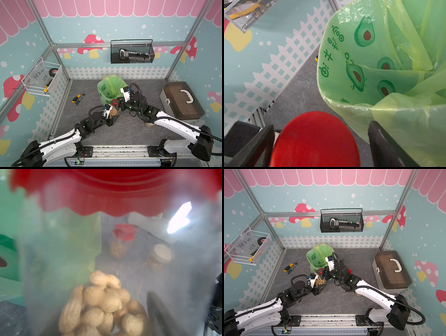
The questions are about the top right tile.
Measured sideways from the fingers, the position of the green avocado-print bag near (409,55) is 8.2 inches to the right.
The approach depth from the fingertips to the green avocado-print bag near (409,55) is about 7.7 inches.
